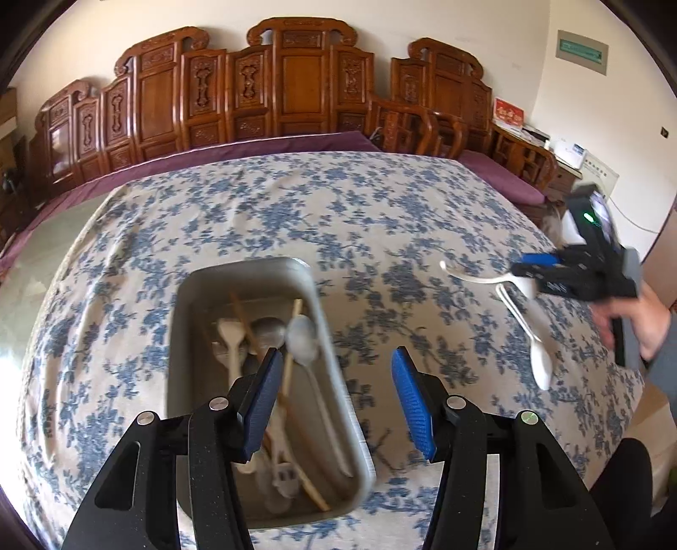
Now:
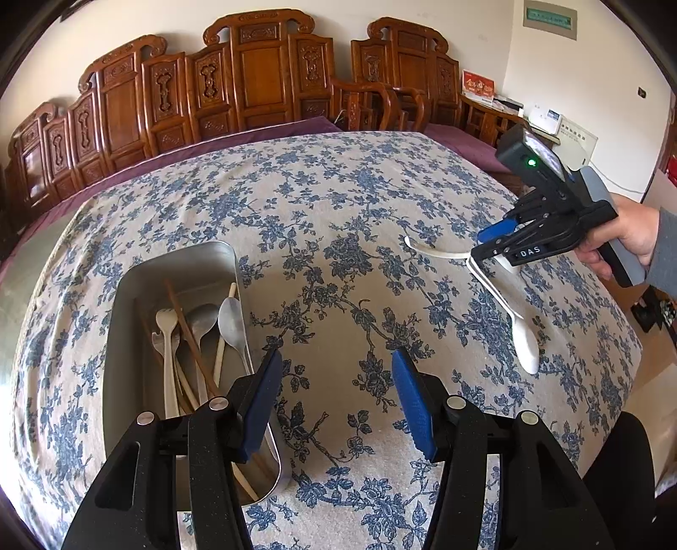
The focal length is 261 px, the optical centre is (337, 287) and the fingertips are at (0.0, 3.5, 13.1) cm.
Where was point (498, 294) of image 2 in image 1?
[527, 327]
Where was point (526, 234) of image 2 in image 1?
[560, 272]
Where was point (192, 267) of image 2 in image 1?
[257, 278]
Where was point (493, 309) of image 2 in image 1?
[524, 342]
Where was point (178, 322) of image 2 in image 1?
[245, 335]
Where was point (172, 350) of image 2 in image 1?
[238, 363]
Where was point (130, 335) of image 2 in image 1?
[185, 341]
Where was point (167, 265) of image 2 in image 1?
[233, 273]
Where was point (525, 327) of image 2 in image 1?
[542, 349]
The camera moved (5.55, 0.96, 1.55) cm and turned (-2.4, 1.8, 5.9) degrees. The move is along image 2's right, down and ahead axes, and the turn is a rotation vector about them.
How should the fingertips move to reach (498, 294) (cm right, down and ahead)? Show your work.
In image 1: (527, 327)
Lens distortion: too large to triangulate
Depth by eye ~ 24.7 cm
Right of the camera ~ 17.6 cm
Down from the camera ~ 0.7 cm
From the fingertips = (right, down, depth) - fingertips = (17.6, 0.7, 24.7) - (0.0, 3.5, 13.1) = (17.6, -2.8, 11.6) cm
Between the fingers? no
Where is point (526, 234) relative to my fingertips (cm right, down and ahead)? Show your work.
In image 1: (560, 272)
Lens distortion: too large to triangulate
Depth by eye ~ 19.8 cm
Right of the camera ~ 18.0 cm
Down from the camera ~ -5.1 cm
From the fingertips = (right, down, depth) - fingertips = (18.0, -5.1, 19.8) - (0.0, 3.5, 13.1) = (18.0, -8.6, 6.7) cm
Between the fingers? no
